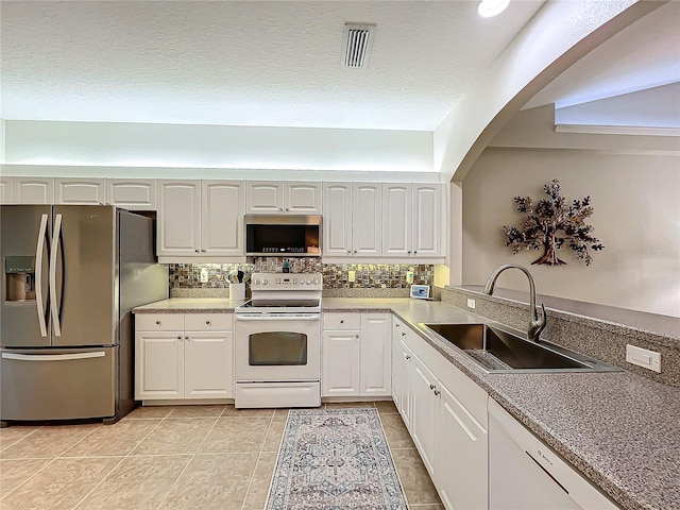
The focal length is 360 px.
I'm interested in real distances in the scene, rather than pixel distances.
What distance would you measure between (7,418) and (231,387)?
166cm

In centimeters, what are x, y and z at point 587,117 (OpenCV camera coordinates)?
(259, -144, 376)

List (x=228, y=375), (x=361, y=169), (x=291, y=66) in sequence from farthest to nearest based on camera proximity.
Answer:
(x=361, y=169) > (x=228, y=375) > (x=291, y=66)

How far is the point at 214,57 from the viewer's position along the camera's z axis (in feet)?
8.09

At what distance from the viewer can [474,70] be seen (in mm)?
2631

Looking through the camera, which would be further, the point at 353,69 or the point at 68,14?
the point at 353,69

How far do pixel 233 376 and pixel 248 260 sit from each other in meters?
1.09

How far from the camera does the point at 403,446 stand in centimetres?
245

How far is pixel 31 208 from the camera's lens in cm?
276

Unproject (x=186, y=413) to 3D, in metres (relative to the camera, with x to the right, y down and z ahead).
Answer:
(-1.30, 1.35, 3.04)

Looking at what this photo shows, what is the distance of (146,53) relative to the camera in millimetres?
2416

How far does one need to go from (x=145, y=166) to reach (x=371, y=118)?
2.34 metres

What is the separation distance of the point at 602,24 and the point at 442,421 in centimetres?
196

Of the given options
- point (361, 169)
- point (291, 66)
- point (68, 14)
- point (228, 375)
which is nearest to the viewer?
point (68, 14)

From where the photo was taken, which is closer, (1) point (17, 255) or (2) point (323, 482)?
(2) point (323, 482)

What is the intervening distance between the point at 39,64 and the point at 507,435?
3571mm

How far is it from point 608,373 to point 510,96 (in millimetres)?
1781

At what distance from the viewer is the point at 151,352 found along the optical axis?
10.1 feet

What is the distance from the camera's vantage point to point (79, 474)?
218cm

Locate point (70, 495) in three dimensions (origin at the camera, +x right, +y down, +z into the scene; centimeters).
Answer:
(-150, 134, 199)

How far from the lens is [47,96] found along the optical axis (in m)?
3.05

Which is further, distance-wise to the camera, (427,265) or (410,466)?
(427,265)

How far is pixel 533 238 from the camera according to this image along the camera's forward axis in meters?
3.76
